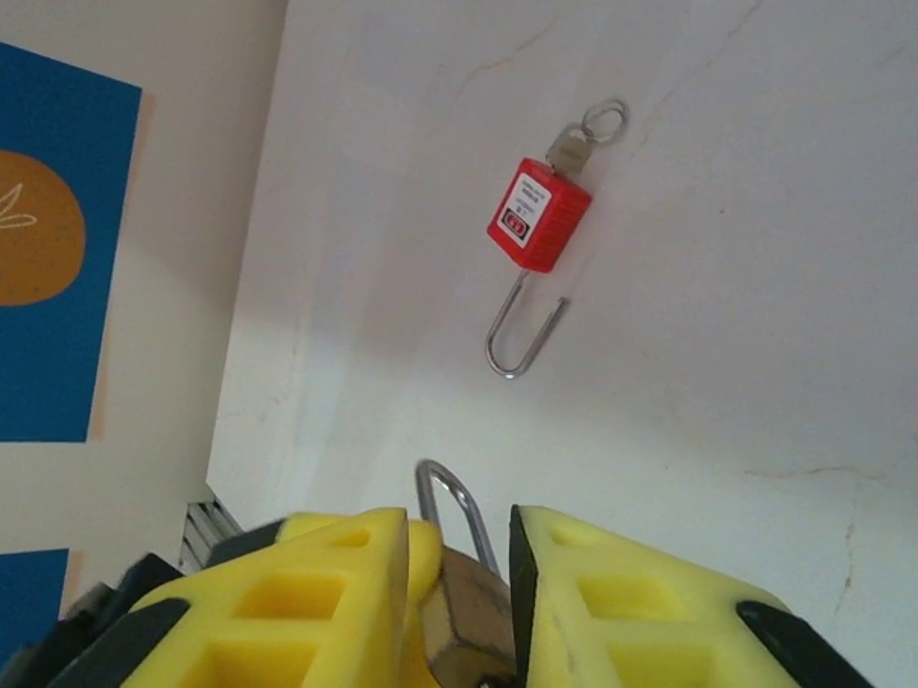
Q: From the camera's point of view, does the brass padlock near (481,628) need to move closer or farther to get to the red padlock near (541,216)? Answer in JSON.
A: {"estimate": "farther"}
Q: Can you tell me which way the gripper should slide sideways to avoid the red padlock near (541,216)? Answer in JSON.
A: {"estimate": "left"}
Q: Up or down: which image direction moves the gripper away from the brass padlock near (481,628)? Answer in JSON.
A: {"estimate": "up"}
